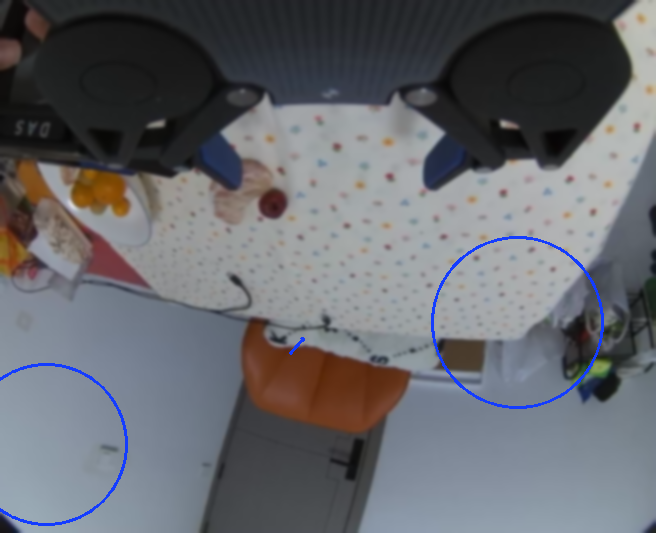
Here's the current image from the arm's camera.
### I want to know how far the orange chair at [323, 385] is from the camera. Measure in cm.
85.1

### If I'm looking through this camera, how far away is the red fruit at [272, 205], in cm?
25.5

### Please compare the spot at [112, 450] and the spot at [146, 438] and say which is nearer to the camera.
spot at [112, 450]

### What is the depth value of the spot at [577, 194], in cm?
17.6

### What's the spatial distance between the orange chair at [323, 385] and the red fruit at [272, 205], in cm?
72.9

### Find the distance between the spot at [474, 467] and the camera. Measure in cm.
115.8

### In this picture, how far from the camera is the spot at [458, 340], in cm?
146.1

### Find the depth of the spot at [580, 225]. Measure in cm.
19.7

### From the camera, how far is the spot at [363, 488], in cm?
123.0

